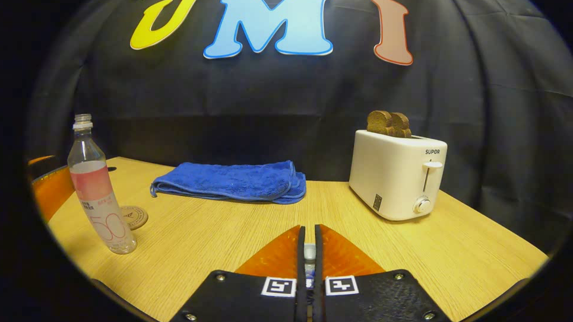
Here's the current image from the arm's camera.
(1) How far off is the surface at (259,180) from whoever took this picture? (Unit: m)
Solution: Approximately 0.417 meters
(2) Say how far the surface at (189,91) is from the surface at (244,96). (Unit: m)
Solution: Approximately 0.176 meters
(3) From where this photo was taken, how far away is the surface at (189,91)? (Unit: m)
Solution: Approximately 0.463 meters
